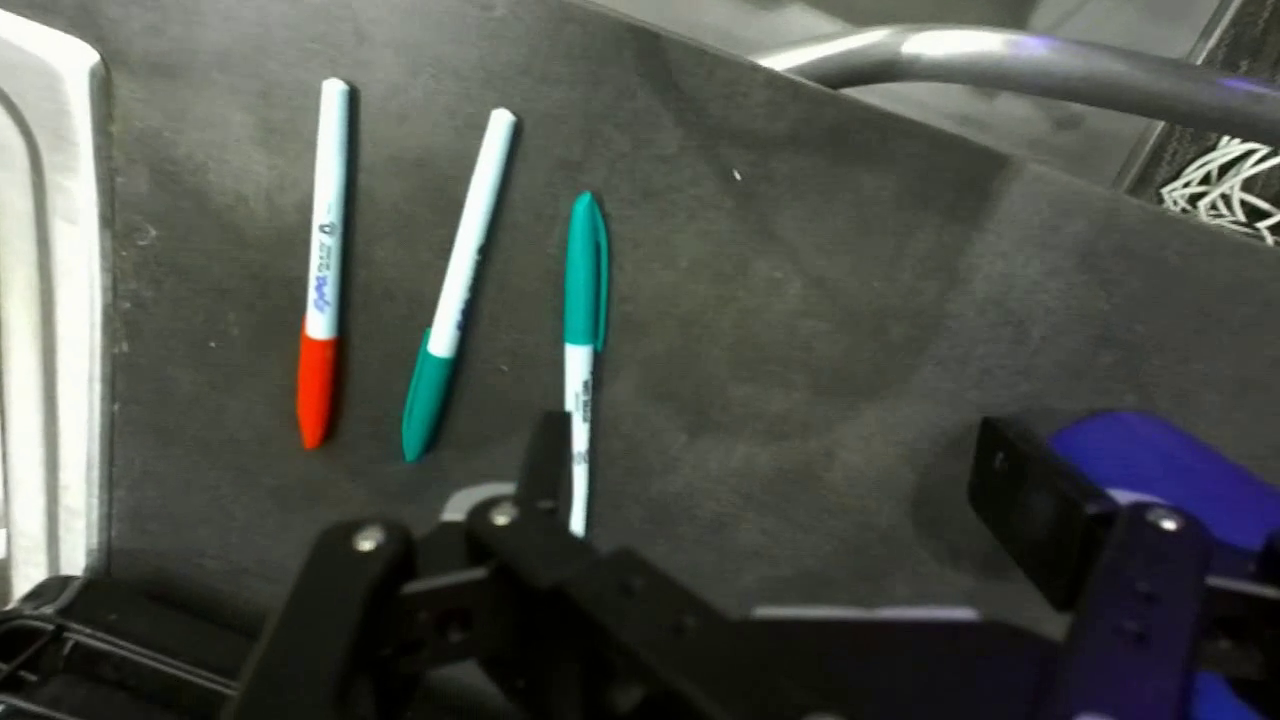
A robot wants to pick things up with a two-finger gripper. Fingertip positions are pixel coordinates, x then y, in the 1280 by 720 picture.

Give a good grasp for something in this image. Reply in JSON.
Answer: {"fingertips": [[288, 270], [373, 294]]}

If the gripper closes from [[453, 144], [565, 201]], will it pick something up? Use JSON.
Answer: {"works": false, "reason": "off_balance"}

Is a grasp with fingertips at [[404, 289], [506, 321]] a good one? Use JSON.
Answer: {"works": true}

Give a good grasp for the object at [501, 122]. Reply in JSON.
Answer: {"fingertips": [[414, 287], [500, 318]]}

